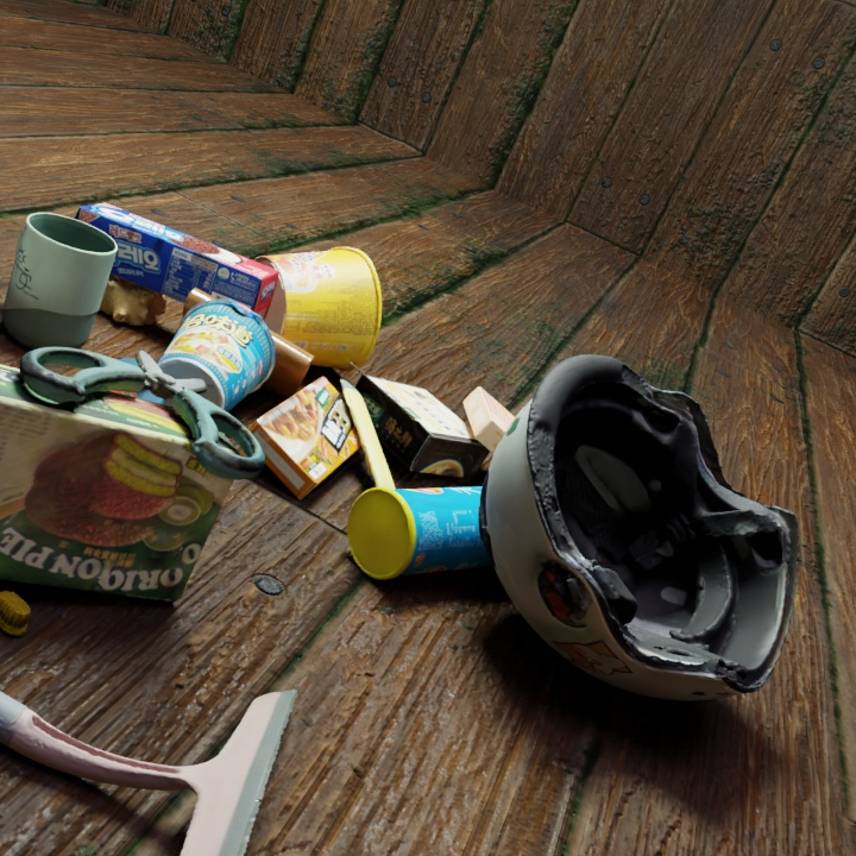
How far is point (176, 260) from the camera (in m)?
1.07
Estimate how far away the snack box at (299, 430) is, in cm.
97.7
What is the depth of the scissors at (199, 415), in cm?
67.0
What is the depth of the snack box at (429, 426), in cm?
107.4
